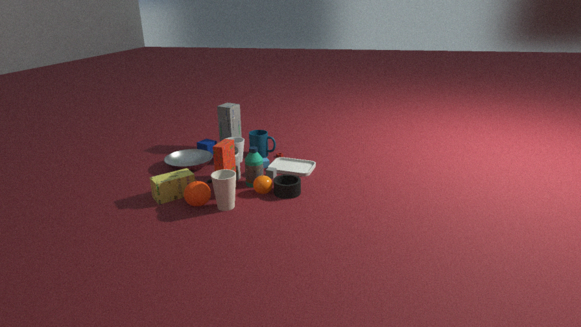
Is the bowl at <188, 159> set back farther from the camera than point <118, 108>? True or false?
False.
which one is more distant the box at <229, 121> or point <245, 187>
box at <229, 121>
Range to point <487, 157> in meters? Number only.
1.60
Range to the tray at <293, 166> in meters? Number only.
1.52
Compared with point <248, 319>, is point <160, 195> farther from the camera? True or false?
True.
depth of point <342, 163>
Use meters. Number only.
1.56
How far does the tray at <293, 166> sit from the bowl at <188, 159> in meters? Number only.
0.44
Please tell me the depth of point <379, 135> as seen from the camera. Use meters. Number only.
1.88
